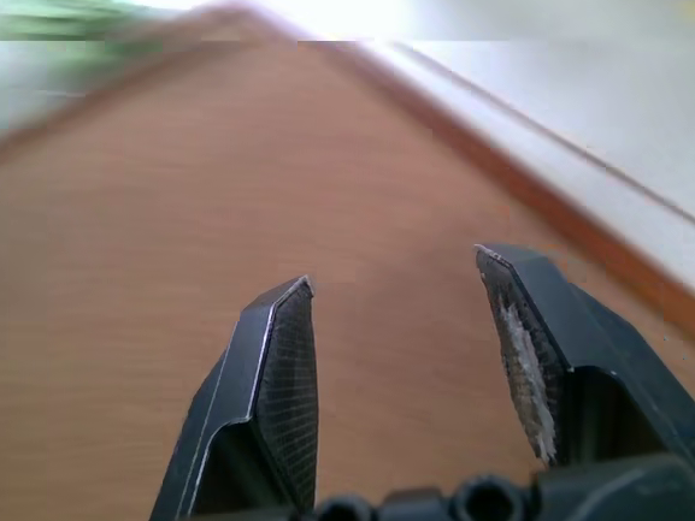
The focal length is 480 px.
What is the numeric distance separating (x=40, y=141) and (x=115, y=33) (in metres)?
0.103

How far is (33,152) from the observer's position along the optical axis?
0.907ft

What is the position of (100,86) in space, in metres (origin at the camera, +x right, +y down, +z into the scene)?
(-0.163, -0.115, 0.310)

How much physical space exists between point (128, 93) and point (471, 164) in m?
0.221

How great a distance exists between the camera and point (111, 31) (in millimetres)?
329

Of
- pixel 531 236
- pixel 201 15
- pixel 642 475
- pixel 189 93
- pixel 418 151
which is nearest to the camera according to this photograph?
pixel 642 475

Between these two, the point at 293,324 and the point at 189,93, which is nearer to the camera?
the point at 293,324

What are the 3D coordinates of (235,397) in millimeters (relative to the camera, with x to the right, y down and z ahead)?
(-15, 19, 65)

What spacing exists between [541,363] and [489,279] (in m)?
0.028

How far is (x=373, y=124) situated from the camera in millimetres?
278

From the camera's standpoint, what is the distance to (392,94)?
293mm

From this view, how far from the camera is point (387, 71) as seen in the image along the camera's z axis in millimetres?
309

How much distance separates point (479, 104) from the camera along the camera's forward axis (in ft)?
0.962

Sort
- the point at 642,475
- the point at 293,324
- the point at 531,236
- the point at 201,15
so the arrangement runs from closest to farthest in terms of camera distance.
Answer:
1. the point at 642,475
2. the point at 293,324
3. the point at 531,236
4. the point at 201,15

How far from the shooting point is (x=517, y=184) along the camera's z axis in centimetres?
24.5

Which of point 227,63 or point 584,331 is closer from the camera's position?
point 584,331

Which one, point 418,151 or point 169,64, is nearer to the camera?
point 418,151

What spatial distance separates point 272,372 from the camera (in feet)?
0.234

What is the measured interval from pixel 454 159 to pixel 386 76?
8.6 centimetres

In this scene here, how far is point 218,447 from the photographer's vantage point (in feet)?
0.199

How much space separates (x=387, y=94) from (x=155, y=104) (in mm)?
145

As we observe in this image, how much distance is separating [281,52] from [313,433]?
0.983ft

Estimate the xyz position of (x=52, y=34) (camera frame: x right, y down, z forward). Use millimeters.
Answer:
(-206, -159, 329)
